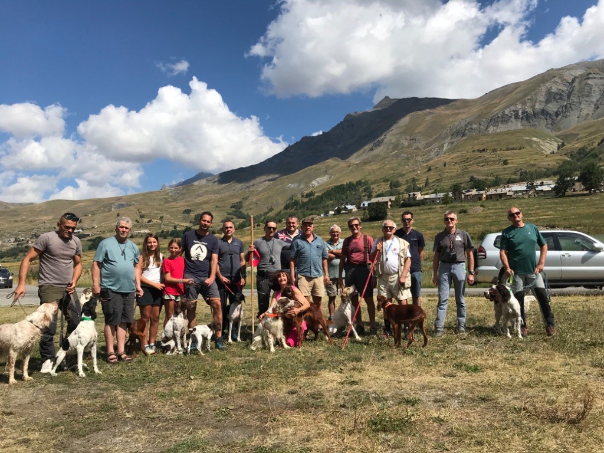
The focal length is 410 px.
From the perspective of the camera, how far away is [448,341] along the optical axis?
746cm

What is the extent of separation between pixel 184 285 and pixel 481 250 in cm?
938

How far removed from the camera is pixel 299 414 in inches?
172

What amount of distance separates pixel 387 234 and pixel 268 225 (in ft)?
7.90

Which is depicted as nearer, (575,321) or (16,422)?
(16,422)

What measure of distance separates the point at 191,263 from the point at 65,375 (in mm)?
2534

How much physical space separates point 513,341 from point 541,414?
3.50 m

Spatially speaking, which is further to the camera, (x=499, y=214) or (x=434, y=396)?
(x=499, y=214)

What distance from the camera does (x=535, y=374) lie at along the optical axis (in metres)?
5.40

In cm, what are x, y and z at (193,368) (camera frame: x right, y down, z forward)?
(-163, 213, 619)

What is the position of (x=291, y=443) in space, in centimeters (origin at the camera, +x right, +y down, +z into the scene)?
(-10, 195, 372)

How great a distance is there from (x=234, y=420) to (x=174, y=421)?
0.62 meters

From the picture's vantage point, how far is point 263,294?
27.5ft

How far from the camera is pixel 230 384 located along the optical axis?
5.41 metres

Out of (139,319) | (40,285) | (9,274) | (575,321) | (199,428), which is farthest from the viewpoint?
(9,274)

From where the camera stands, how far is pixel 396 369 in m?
5.88

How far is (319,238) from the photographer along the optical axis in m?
8.30

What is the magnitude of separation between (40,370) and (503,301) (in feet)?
25.8

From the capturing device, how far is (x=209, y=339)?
7355mm

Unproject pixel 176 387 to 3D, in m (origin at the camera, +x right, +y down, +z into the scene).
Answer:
(-1.62, 2.08, 5.34)

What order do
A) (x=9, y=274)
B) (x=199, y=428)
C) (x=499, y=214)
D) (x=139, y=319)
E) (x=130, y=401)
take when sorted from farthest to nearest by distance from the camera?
(x=499, y=214), (x=9, y=274), (x=139, y=319), (x=130, y=401), (x=199, y=428)

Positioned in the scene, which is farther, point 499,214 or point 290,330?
point 499,214

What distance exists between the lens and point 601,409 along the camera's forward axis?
4.19m
